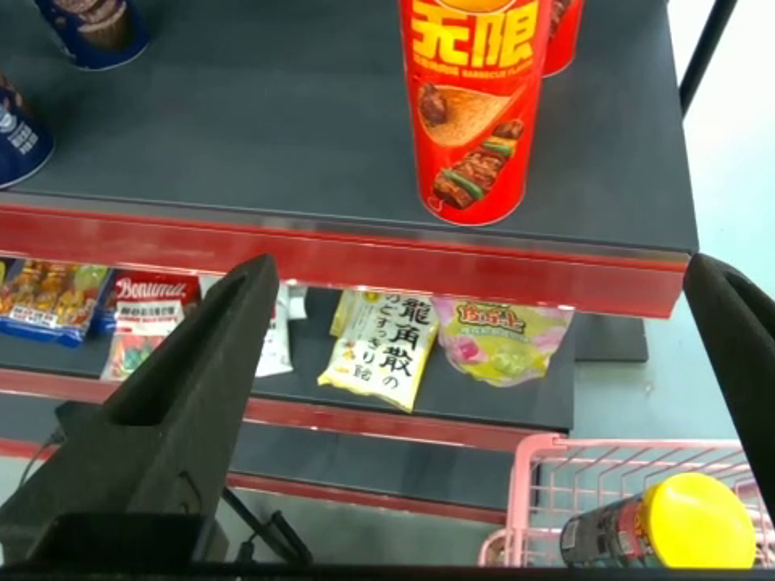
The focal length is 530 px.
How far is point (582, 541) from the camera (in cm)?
46.6
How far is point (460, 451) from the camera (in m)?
1.01
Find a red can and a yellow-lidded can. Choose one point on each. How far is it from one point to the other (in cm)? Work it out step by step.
Red can: at (473, 39), depth: about 19.3 cm
Yellow-lidded can: at (677, 526), depth: about 33.7 cm
Gap across the image: about 27.6 cm
Depth gap = 33.7 - 19.3 = 14.4 cm
Distance = sqrt(gap across the image^2 + depth gap^2) = sqrt(27.6^2 + 14.4^2) = 31.1 cm
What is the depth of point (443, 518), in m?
1.07
